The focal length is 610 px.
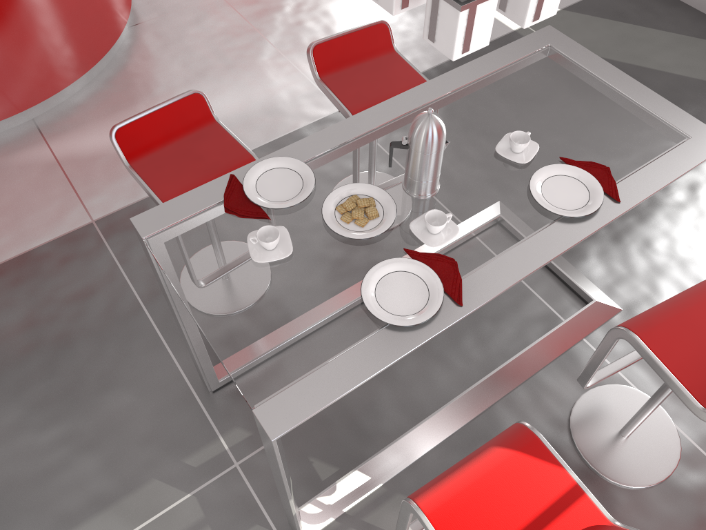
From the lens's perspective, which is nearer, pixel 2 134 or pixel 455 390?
pixel 455 390

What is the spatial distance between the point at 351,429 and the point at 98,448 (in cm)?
98

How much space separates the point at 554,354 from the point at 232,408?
1.36 m

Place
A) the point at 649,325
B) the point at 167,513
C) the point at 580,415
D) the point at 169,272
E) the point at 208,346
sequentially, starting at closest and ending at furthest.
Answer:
the point at 169,272 → the point at 649,325 → the point at 167,513 → the point at 580,415 → the point at 208,346

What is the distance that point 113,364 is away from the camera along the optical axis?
2586 millimetres

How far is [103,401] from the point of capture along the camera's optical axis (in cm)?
249

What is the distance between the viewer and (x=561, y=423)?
7.98ft

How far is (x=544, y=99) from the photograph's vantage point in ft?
6.79

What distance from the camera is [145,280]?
2.84m

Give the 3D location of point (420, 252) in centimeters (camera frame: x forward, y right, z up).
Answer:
(167, 19, 3)

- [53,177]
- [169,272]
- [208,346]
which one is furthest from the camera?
[53,177]

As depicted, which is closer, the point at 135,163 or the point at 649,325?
the point at 649,325

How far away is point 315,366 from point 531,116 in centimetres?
114

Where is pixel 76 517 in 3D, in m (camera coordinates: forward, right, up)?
(2.22, -1.00, -0.91)

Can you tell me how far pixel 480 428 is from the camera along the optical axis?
2420mm

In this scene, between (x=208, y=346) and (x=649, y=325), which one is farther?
(x=208, y=346)

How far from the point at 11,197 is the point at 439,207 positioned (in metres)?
2.45

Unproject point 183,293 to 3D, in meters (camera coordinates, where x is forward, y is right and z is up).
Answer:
(1.60, -0.44, -0.07)

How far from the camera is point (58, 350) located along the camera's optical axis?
263 cm

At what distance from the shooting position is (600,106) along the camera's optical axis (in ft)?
6.71

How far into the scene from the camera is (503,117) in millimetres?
2013

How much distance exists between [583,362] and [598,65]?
1200mm

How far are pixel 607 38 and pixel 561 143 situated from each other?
8.32 feet
